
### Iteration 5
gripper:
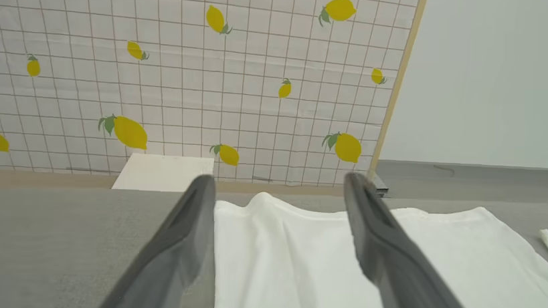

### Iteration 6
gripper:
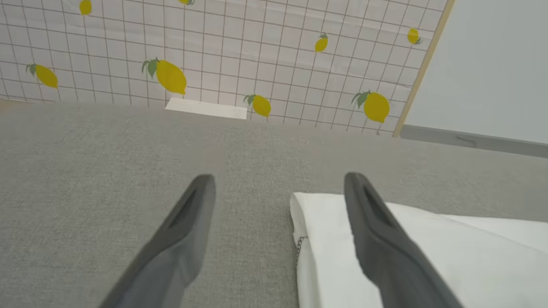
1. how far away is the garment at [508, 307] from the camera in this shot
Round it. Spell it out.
Twenty-three centimetres.
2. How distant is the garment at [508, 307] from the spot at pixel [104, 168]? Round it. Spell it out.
Thirty-five centimetres.
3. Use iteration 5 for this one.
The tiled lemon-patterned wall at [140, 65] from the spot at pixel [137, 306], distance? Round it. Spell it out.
Eighty centimetres.
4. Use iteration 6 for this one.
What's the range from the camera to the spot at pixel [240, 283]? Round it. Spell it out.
Twenty-three centimetres.
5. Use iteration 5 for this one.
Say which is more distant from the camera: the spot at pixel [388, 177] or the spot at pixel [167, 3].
The spot at pixel [388, 177].
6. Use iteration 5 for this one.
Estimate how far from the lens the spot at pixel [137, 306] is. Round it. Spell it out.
Seven centimetres.
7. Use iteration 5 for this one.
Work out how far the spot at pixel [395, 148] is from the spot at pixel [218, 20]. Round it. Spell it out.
Seventy-five centimetres.
